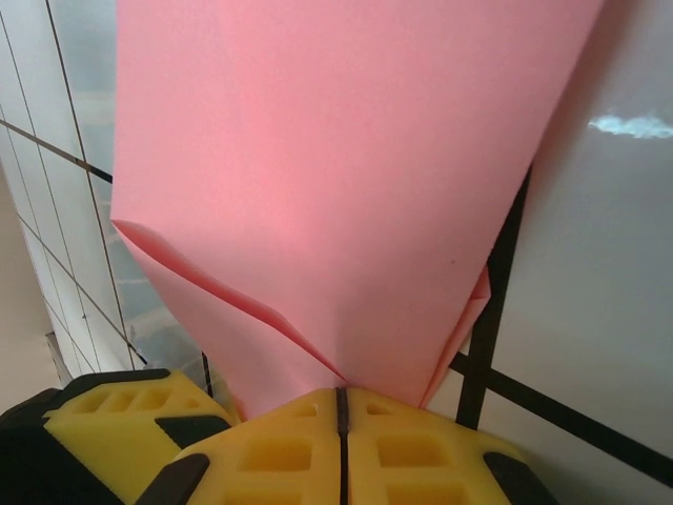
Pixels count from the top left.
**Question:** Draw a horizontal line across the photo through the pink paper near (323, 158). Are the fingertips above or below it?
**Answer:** below

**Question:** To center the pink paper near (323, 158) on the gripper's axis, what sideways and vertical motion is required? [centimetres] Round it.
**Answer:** 0 centimetres to the left, then 5 centimetres up

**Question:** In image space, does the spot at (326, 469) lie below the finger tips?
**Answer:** yes

